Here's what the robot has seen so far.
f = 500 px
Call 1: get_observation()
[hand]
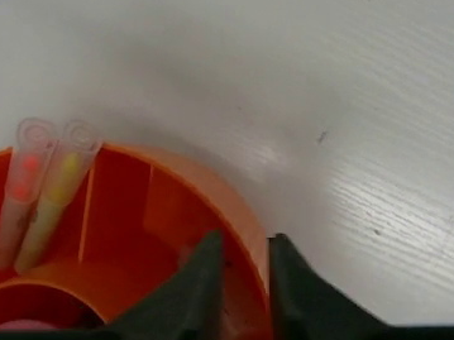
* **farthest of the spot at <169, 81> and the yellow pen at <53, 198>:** the spot at <169, 81>
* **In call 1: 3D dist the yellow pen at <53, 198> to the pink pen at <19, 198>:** 13mm
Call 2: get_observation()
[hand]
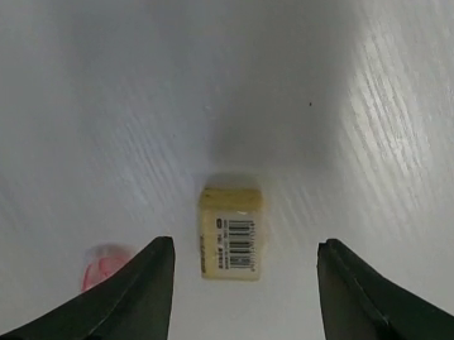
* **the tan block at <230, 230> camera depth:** 179mm
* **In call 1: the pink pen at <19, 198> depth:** 187mm
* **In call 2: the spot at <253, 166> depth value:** 179mm
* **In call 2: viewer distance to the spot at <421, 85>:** 161mm
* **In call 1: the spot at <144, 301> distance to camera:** 95mm
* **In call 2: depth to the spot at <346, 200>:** 181mm
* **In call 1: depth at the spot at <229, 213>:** 186mm
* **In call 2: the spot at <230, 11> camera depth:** 158mm
